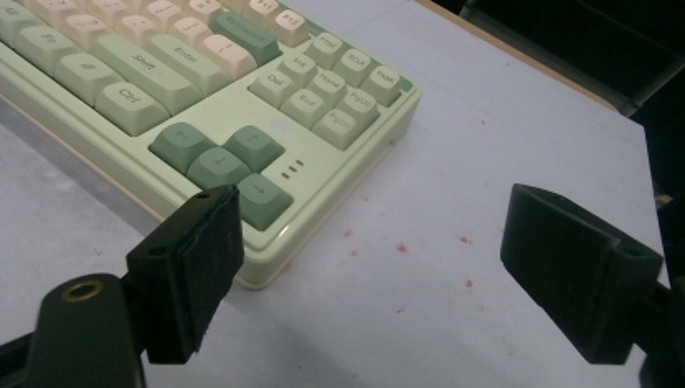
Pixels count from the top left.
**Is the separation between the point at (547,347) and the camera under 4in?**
No.

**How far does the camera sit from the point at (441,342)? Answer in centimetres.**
14.9cm from the camera.

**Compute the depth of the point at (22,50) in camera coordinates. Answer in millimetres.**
It's 150mm away.

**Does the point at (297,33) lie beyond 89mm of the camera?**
Yes.

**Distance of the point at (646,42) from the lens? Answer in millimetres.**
1249mm.

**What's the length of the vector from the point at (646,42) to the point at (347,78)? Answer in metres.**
approx 1.570m

